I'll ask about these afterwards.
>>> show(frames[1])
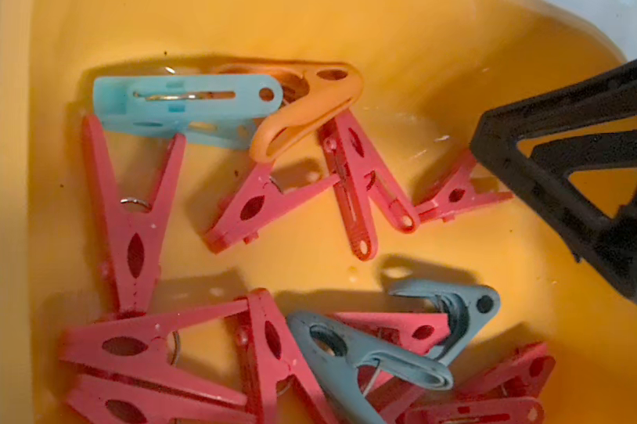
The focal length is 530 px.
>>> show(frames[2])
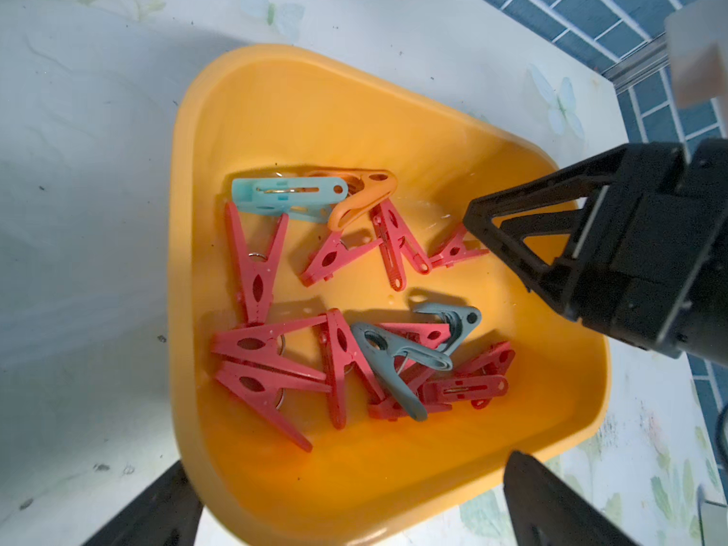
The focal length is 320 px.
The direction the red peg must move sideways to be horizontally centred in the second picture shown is right.
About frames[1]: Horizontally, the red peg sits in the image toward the left.
